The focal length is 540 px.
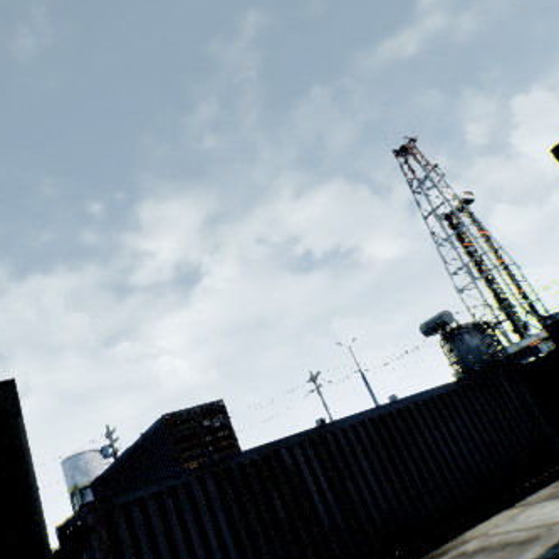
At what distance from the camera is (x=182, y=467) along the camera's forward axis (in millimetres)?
18721

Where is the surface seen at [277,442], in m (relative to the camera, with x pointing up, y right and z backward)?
(-3.37, -0.14, -10.93)

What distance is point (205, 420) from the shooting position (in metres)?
20.1

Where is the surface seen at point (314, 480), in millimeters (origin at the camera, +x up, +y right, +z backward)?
(-4119, 590, -10958)

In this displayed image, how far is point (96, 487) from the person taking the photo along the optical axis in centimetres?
2715

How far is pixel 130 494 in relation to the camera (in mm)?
8917

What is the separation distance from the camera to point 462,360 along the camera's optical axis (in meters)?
30.1

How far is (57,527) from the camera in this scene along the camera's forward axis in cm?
1005

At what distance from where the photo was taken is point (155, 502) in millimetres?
9101

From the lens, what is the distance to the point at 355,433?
12072 millimetres

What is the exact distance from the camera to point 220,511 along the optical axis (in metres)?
9.61

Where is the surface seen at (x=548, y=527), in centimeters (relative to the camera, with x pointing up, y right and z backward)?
(-433, 446, -996)
